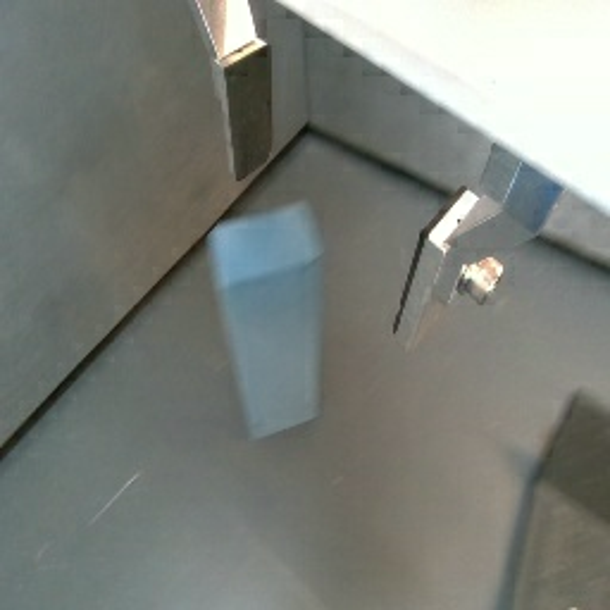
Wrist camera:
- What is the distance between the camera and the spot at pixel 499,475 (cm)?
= 20.2
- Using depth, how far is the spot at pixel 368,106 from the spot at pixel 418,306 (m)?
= 0.254
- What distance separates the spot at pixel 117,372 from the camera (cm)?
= 24.2
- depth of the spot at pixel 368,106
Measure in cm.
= 33.5
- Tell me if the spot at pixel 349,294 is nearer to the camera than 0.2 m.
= no
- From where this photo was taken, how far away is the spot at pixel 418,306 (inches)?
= 4.8
